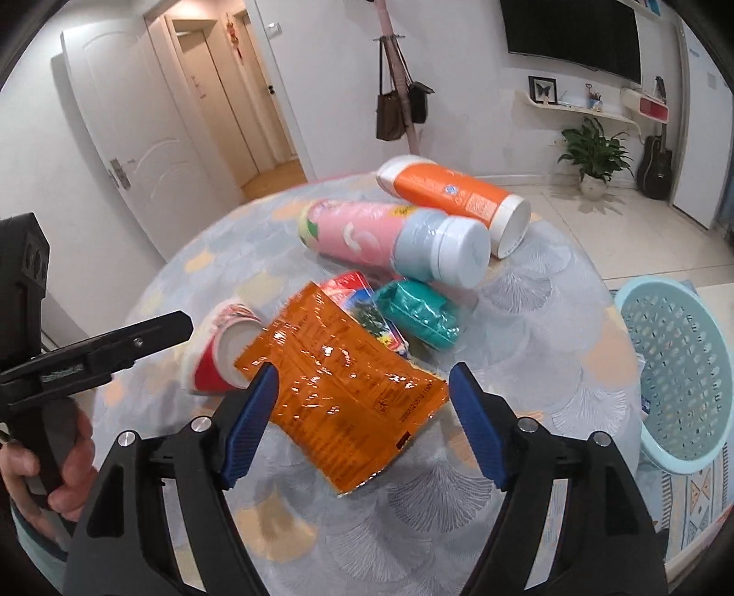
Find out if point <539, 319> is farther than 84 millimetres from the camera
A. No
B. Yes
B
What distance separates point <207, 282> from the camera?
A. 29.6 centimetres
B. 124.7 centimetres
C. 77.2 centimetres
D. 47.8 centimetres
A
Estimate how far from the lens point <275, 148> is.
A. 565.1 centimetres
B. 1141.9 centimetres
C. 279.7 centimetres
C
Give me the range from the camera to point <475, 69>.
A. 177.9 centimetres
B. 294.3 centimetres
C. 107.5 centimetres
C
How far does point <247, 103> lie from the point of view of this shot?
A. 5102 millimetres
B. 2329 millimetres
B
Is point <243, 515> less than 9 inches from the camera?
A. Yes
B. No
A
